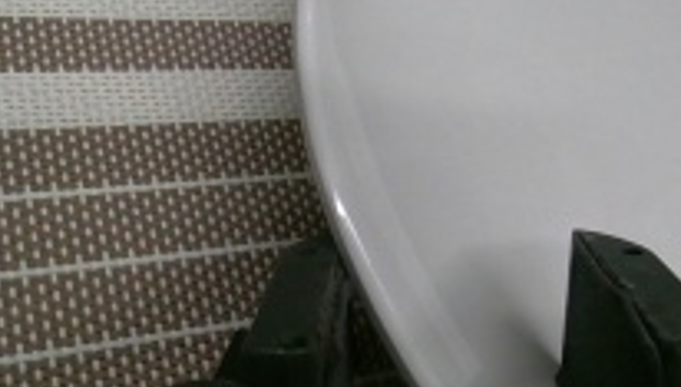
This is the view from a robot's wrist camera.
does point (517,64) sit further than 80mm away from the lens Yes
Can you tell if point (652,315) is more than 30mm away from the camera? Yes
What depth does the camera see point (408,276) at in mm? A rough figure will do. Approximately 94mm
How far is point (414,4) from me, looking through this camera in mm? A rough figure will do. Approximately 125mm
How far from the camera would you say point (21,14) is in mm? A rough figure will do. Approximately 130mm
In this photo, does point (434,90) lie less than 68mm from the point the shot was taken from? No
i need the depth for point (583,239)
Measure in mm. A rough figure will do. Approximately 94mm
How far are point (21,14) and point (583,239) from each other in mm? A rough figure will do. Approximately 101mm
